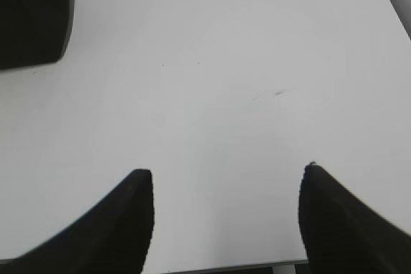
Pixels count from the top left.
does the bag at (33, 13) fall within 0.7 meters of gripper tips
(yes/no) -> Yes.
